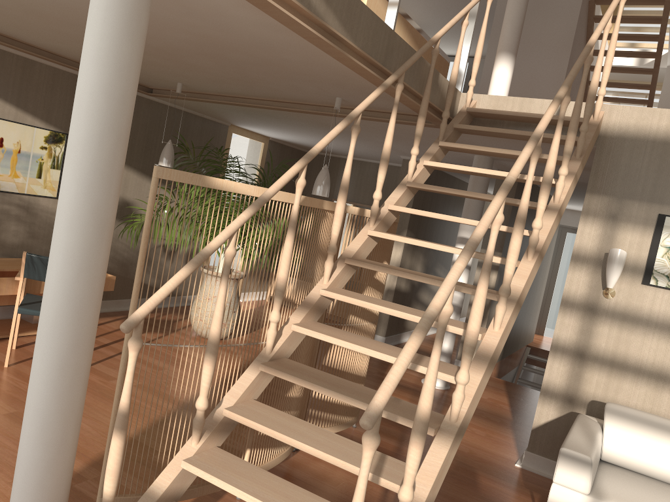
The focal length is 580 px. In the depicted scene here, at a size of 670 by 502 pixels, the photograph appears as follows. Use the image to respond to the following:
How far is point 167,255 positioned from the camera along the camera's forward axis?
7034mm

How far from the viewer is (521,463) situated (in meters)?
4.30

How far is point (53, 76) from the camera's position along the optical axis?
533 centimetres

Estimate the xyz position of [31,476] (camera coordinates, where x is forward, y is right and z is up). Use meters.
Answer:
(2.10, -1.10, -0.82)

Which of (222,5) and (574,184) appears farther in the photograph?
(574,184)

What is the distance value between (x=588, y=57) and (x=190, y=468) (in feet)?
9.72

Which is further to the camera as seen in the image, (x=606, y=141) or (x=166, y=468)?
(x=606, y=141)

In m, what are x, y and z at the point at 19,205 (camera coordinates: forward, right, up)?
(5.30, -2.88, 0.42)

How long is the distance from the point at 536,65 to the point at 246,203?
4.64 m

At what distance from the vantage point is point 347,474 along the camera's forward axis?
11.9 ft

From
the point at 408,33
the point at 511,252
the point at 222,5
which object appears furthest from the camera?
the point at 408,33

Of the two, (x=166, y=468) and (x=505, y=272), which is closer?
(x=166, y=468)

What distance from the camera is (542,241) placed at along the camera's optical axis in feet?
10.2

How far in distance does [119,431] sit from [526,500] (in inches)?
111

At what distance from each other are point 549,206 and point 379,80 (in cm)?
124

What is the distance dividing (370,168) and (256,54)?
16.6 feet

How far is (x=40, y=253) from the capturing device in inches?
220

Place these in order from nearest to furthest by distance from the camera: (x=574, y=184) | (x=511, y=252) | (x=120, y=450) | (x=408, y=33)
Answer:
(x=120, y=450), (x=511, y=252), (x=574, y=184), (x=408, y=33)

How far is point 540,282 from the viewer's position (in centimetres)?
936

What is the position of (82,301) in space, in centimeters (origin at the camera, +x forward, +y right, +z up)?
(208, -91, -18)

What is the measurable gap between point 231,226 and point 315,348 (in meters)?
1.63

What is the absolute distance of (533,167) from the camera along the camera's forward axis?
2.60m

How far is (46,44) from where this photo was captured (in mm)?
4860
